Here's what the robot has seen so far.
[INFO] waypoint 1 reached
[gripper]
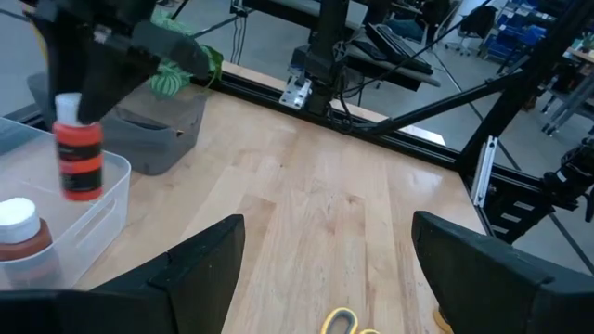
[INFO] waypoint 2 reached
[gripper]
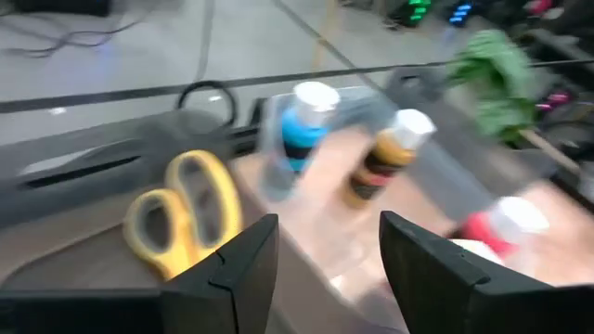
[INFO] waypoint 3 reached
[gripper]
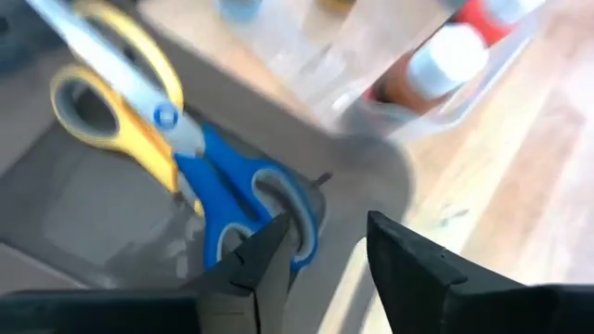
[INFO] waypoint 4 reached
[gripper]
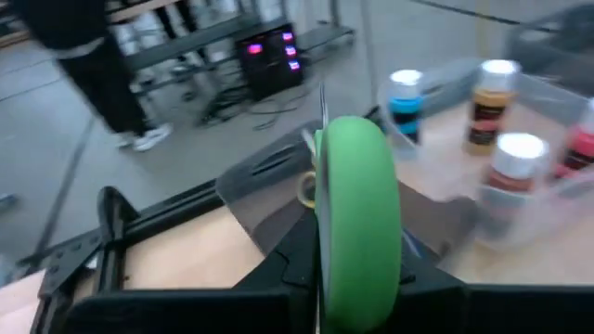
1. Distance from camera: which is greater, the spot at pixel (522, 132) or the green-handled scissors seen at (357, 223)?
The spot at pixel (522, 132)
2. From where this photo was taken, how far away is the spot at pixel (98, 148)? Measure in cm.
Around 237.3 centimetres
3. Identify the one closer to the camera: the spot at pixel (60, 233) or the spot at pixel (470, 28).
The spot at pixel (60, 233)
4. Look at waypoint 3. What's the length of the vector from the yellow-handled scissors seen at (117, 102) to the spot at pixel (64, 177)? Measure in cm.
Around 5.9 centimetres
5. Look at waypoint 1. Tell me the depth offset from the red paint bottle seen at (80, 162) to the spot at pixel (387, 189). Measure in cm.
Around 28.7 centimetres
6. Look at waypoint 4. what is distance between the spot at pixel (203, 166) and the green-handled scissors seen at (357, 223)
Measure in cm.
Around 198.1 centimetres
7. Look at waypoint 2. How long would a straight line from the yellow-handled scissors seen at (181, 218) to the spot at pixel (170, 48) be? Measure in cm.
Around 206.5 centimetres
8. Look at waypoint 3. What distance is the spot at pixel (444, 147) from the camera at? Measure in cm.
Around 24.3 centimetres
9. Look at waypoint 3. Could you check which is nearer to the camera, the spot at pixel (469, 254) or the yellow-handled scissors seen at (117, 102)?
The yellow-handled scissors seen at (117, 102)
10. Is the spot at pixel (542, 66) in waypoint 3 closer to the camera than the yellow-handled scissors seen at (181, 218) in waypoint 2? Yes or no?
No
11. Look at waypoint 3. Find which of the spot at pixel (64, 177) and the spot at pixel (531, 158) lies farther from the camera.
The spot at pixel (531, 158)
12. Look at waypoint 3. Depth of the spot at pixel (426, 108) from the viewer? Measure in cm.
Around 16.2 centimetres
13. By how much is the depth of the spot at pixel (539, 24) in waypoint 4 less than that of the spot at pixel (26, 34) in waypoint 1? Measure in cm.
191.6 centimetres
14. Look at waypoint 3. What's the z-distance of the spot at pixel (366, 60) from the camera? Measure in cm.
Around 24.3 centimetres
